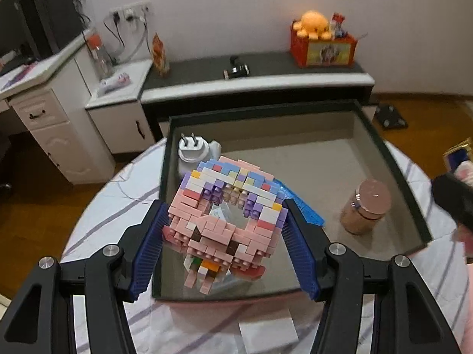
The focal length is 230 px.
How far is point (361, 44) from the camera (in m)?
1.204
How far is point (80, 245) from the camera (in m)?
0.246
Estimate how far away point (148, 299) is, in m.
0.199
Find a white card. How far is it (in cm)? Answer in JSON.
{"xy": [267, 326], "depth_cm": 16.0}
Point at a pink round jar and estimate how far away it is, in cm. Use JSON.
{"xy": [365, 206], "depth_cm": 19.4}
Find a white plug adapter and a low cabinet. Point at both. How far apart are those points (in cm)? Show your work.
White plug adapter: pixel (195, 150), depth ≈ 26.9 cm
Low cabinet: pixel (257, 83), depth ≈ 101.4 cm
Offset in the image plane ≈ 33.7 cm
Depth offset = 101.4 - 26.9 = 74.5 cm
Straight-line distance = √(offset in the image plane² + depth offset²) = √(33.7² + 74.5²) = 81.8 cm
